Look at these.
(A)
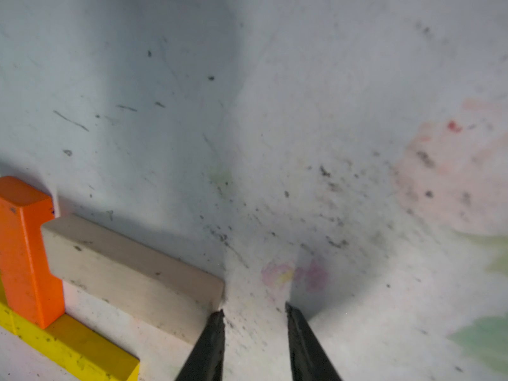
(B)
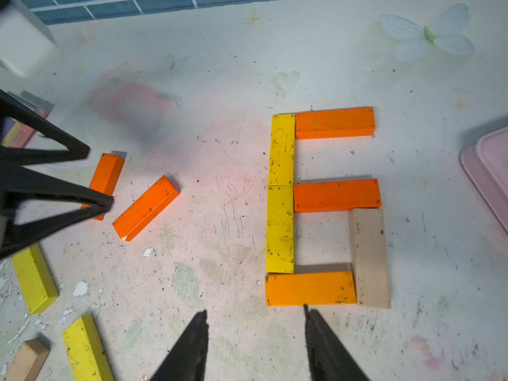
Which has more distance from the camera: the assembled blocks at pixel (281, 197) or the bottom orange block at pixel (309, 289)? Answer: the assembled blocks
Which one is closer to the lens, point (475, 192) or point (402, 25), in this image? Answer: point (475, 192)
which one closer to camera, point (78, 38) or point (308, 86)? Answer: point (308, 86)
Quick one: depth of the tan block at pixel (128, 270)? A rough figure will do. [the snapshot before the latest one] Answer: roughly 0.09 m
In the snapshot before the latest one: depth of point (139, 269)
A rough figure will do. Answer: roughly 0.09 m
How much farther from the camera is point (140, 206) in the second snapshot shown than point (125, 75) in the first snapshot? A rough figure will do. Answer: 0.20 m
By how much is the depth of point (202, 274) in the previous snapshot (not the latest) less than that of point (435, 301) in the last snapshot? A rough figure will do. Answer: 0.11 m
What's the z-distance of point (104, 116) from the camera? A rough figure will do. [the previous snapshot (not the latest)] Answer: roughly 0.09 m
